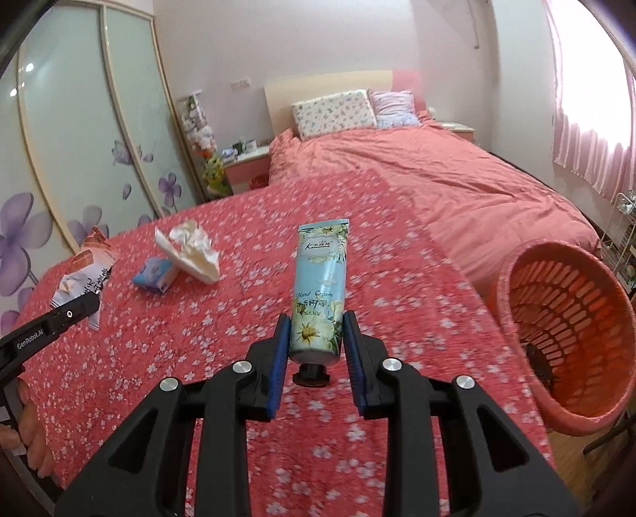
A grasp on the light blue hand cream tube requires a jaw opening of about 25 mm.
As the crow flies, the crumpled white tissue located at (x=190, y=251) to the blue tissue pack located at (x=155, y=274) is 72 mm.
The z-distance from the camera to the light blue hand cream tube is 121 mm.
